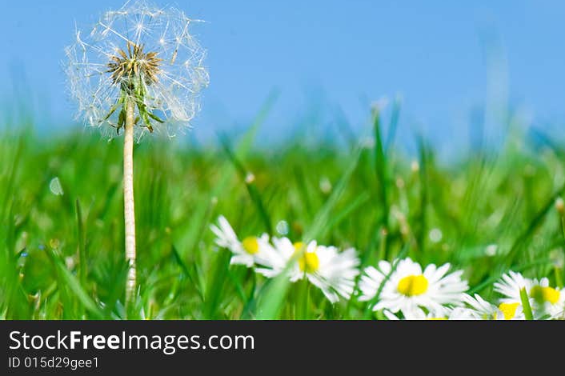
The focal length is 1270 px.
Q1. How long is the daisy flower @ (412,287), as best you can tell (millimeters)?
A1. 25

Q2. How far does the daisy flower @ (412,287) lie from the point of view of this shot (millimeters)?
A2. 298

